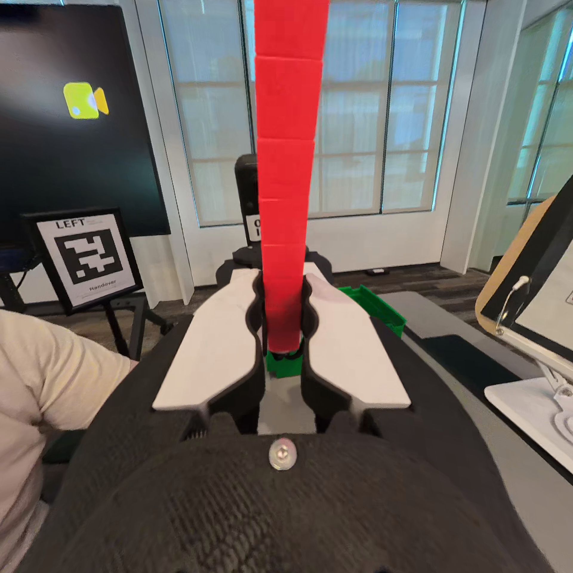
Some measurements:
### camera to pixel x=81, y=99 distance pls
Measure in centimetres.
The camera is 109.9 centimetres from pixel x=81, y=99.

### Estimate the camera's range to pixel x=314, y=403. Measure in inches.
About 2.9 inches from the camera.

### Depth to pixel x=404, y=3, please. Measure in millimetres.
Roughly 2399 millimetres from the viewpoint.

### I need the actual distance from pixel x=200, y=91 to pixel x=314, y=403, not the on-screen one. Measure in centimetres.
Around 316.9 centimetres.

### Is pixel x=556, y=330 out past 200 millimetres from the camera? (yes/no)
yes

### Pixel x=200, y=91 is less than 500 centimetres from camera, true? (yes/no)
yes

